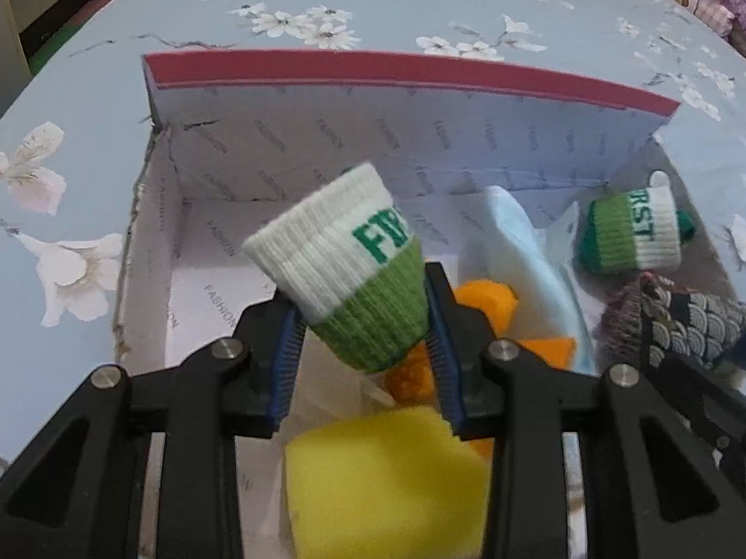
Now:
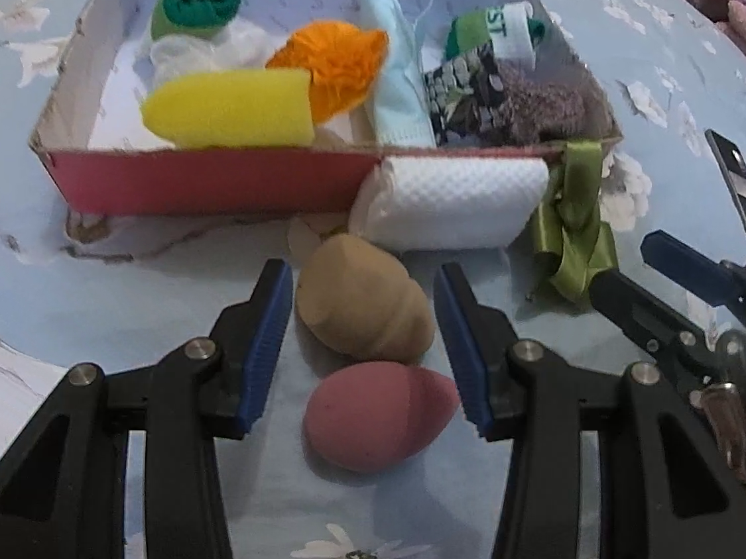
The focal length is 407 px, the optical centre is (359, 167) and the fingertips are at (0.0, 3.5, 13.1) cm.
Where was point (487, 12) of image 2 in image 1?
[631, 205]
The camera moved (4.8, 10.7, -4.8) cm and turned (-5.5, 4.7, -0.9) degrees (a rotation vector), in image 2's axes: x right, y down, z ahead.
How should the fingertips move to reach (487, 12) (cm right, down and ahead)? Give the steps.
In image 1: (631, 205)
Lens distortion: too large to triangulate
Depth by eye: about 24.3 cm
Right of the camera: about 8.3 cm
Down from the camera: about -10.1 cm
From the fingertips = (right, down, depth) - fingertips = (8.3, -10.1, 24.3) - (0.0, 3.5, 13.1) = (8.3, -13.6, 11.2) cm
Between the fingers? no
